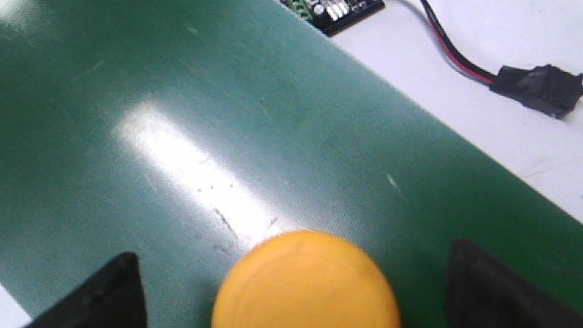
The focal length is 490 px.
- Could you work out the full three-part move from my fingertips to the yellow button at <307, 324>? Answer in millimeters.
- 1mm right / 13mm down / 2mm forward
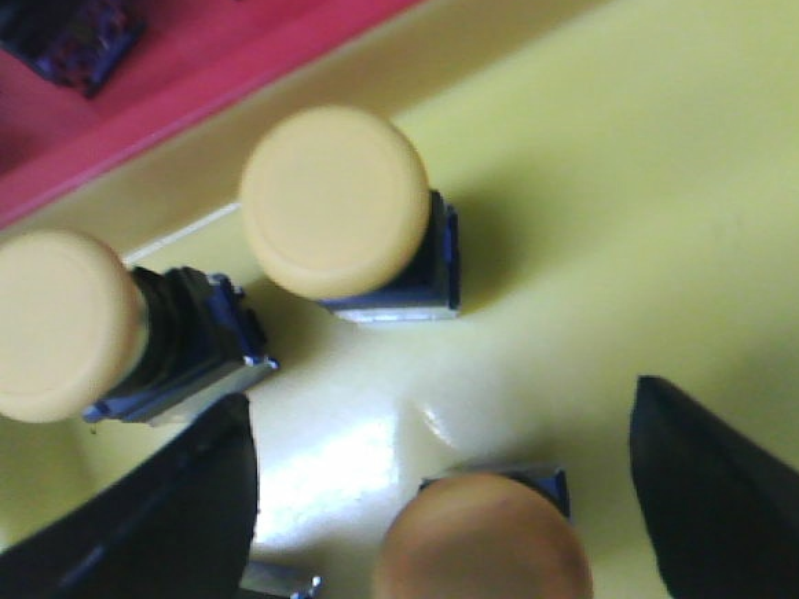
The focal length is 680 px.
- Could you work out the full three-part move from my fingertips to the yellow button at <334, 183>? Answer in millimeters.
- 23mm left / 37mm up / 32mm forward
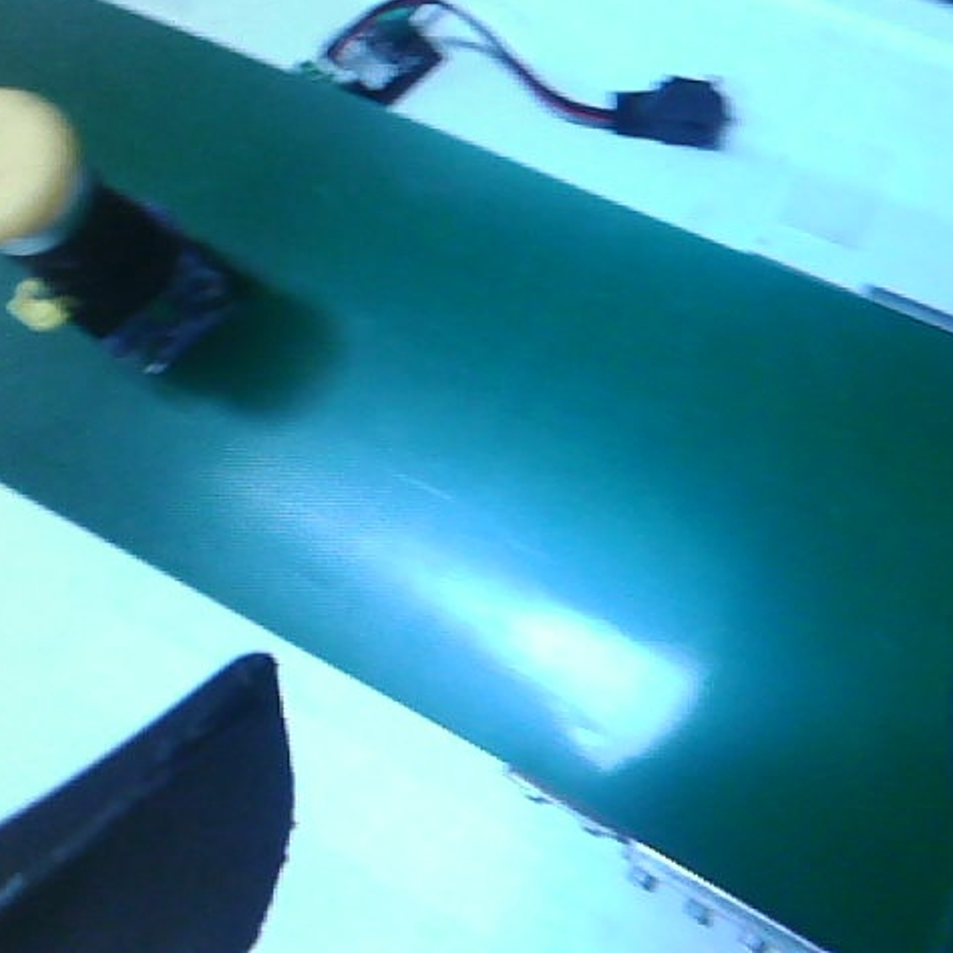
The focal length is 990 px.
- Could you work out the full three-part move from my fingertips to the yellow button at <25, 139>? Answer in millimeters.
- 128mm left / 58mm up / 123mm forward
